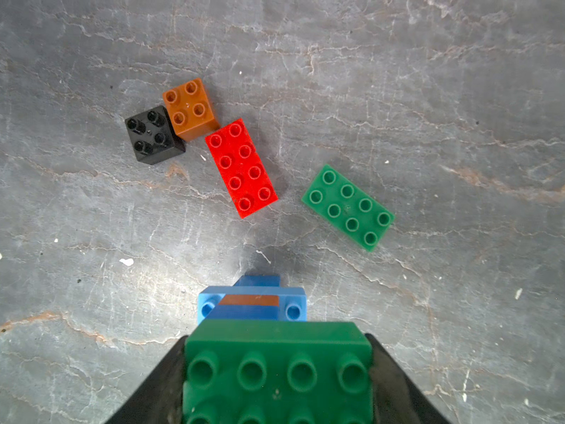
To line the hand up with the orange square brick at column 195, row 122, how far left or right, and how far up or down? 6.2 centimetres to the left / 6.4 centimetres up.
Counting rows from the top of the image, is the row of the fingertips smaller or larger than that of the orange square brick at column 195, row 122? Larger.
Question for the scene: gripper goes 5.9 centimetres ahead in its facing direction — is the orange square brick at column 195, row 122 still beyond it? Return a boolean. True
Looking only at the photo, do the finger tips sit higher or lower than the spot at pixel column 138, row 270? Lower.
